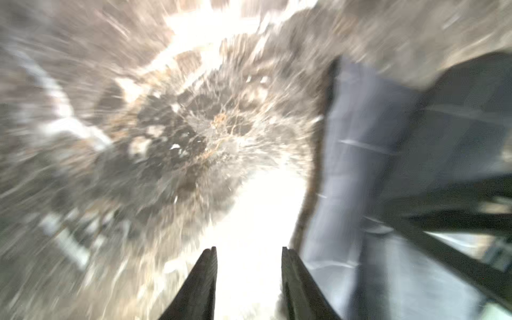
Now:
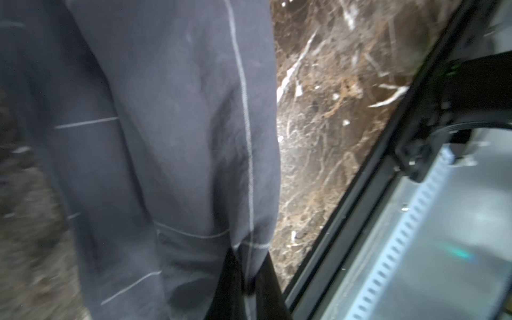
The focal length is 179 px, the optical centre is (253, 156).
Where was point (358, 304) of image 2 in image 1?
out of view
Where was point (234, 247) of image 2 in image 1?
moved
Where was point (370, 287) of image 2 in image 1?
out of view
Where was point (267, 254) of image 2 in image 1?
moved
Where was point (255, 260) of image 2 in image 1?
moved
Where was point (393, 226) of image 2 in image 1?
out of view
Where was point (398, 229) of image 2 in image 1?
out of view
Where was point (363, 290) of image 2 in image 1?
out of view
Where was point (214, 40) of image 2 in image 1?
out of view
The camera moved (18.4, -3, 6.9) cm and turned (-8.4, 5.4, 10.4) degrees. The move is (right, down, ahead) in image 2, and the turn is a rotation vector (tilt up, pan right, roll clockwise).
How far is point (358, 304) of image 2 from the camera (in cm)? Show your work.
Same point in image 1: out of view, so can't triangulate
Estimated depth ≈ 21.5 cm
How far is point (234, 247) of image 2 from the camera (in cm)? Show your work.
Same point in image 1: it moved, so can't triangulate
Estimated depth ≈ 7.8 cm
